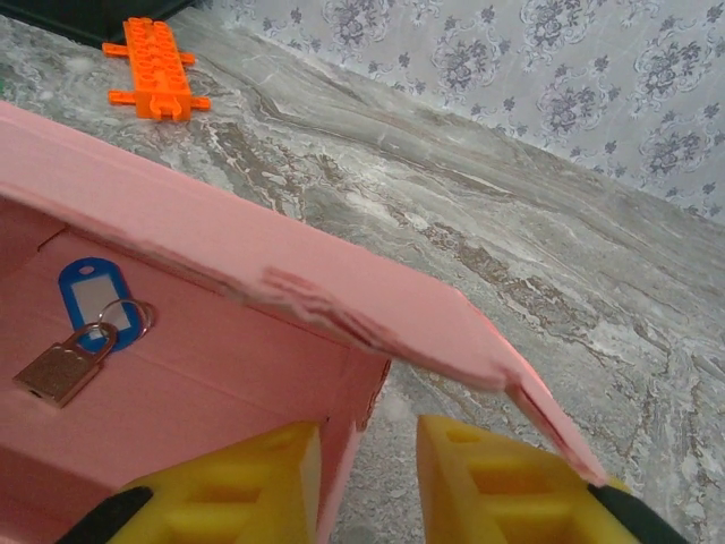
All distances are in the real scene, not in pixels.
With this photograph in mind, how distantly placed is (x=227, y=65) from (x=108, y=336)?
10.56 inches

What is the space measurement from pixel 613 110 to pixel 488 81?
0.126 metres

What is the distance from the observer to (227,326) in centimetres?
19.2

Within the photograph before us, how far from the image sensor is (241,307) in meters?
0.201

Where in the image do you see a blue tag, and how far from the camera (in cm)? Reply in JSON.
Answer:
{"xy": [94, 292], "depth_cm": 18.3}

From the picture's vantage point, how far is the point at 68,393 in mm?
150

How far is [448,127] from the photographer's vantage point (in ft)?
1.315

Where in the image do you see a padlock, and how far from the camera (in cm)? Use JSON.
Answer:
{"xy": [57, 367], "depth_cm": 15.4}

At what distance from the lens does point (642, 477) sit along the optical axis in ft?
0.670

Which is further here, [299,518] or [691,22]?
[691,22]

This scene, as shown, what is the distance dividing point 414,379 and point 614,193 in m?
0.325

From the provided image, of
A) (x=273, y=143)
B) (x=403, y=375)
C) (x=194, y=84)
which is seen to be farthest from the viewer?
(x=194, y=84)

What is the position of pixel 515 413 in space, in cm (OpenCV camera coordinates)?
(7.2, 6.6, 20.8)

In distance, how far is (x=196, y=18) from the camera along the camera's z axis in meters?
0.399

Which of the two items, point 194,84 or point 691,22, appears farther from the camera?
point 691,22

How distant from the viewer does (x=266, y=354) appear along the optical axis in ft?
0.618

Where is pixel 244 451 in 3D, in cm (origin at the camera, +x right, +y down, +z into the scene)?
(-2.1, 3.1, 7.6)

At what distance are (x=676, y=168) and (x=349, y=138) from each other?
359mm

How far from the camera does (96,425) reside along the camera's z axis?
0.151 metres
